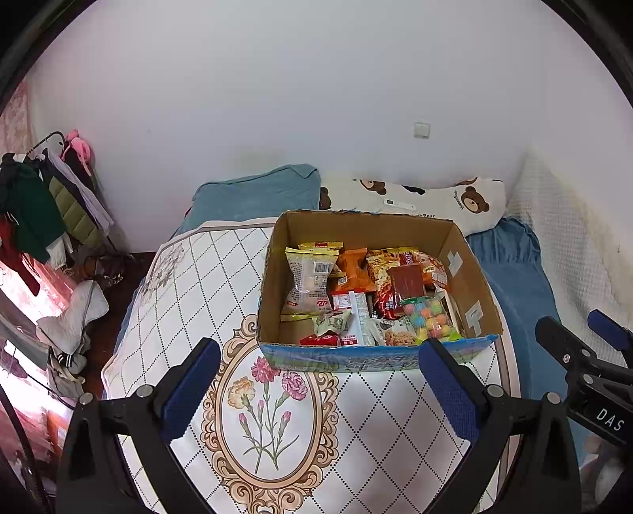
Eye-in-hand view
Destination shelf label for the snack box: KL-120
Question: Depth to the point near (x=309, y=283), please. Give it in metres. Reply in plain English.
Answer: The point near (x=309, y=283) lies at roughly 0.379 metres from the camera.

Question: How far off is the point at (x=330, y=370) from whoever took this picture? Give it in metres. Reply in plain English.
Answer: The scene depth at the point at (x=330, y=370) is 0.332 metres.

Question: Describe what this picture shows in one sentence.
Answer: Two black robot arms reach in over a bed with a quilted floral cover, where an open cardboard box filled with packaged snacks sits in front of some pillows.

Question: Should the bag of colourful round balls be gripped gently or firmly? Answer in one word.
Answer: Gently

Question: distance from camera to the point near (x=190, y=277)? Give it in metres. Reply in plain English.
Answer: From the viewpoint of this photo, the point near (x=190, y=277) is 0.451 metres away.

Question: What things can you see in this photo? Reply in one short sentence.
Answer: There is an open cardboard box of snack packets, a quilted floral cover, pillows, hanging clothes and black robot grippers.

Question: Which would the camera see as farther away: the point at (x=116, y=284) or the point at (x=363, y=240)? Reply in plain English.
Answer: Of the point at (x=116, y=284) and the point at (x=363, y=240), the one with the larger depth is the point at (x=116, y=284).

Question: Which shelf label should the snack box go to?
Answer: Shelf KL-120

